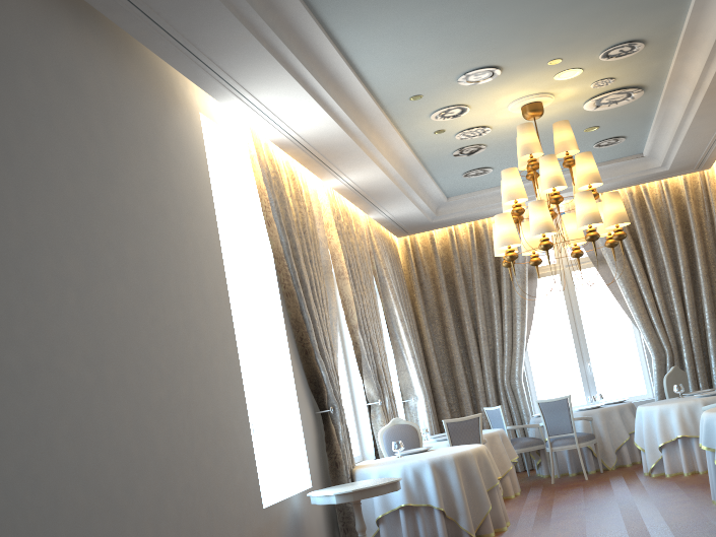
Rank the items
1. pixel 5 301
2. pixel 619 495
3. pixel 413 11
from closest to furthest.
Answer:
pixel 5 301, pixel 413 11, pixel 619 495

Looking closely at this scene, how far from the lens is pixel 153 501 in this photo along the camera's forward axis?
5319mm

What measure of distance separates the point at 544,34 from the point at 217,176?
337 cm

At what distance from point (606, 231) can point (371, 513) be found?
12.7ft

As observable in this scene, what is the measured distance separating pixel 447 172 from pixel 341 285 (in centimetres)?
243

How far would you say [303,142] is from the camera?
889 cm

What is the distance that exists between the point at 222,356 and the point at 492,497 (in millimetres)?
3416

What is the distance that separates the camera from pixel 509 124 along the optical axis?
414 inches

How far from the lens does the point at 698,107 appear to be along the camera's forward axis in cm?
1031

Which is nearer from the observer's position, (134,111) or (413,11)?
(134,111)

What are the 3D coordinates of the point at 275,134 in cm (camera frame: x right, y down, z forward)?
(-77, -126, 849)

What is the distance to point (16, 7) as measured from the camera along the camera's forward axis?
16.4 ft

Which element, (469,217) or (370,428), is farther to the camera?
(469,217)

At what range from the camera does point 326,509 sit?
28.4ft

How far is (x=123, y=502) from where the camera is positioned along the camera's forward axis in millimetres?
4971

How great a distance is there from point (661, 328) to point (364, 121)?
692cm

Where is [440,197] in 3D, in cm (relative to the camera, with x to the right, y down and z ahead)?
(122, -106, 1347)

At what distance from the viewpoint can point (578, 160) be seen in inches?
369

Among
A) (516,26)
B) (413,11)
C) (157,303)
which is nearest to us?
(157,303)

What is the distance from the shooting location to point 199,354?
646 centimetres

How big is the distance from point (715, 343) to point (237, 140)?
8.59 meters

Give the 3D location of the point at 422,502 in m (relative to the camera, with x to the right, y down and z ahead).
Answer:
(0.61, 2.20, 8.41)

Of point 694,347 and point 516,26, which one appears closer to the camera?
point 516,26
